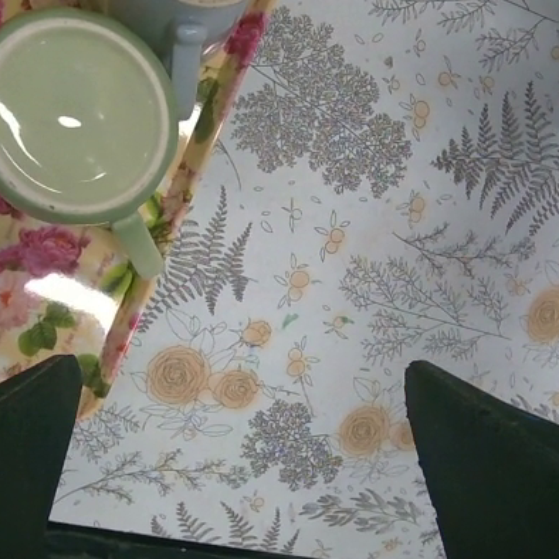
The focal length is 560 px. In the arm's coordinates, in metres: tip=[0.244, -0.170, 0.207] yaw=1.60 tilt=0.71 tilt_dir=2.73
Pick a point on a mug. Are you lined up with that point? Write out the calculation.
Mug: at (182, 6)
Going straight down, the gripper lands at: (146, 277)
Offset right in the image ~ 0.008 m
Offset up in the image ~ 0.113 m
Image right, in the arm's axes = (cos(yaw), sin(yaw)) = (cos(1.60), sin(1.60)) = (-0.029, 1.000)
Image up, in the arm's axes = (-sin(yaw), cos(yaw)) = (-1.000, -0.029)
Move = offset right * image right + offset up * image up = 0.008 * (-0.029, 1.000) + 0.113 * (-1.000, -0.029) = (-0.113, 0.005) m
Goal = tip + move = (0.244, -0.170) + (-0.113, 0.005) = (0.131, -0.165) m
Length of the move = sqrt((-0.113)**2 + 0.005**2) = 0.113 m
Lined up (within 0.02 m)? 0.113 >= 0.02, so no
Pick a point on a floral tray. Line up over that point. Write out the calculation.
Floral tray: at (44, 290)
Going straight down, the gripper lands at: (146, 277)
Offset right in the image ~ -0.049 m
Offset up in the image ~ -0.013 m
Image right, in the arm's axes = (cos(yaw), sin(yaw)) = (cos(1.60), sin(1.60)) = (-0.029, 1.000)
Image up, in the arm's axes = (-sin(yaw), cos(yaw)) = (-1.000, -0.029)
Move = offset right * image right + offset up * image up = -0.049 * (-0.029, 1.000) + (-0.013) * (-1.000, -0.029) = (0.014, -0.049) m
Goal = tip + move = (0.244, -0.170) + (0.014, -0.049) = (0.258, -0.219) m
Length of the move = sqrt(0.014**2 + (-0.049)**2) = 0.051 m
Already lined up (within 0.02 m)? 0.051 >= 0.02, so no
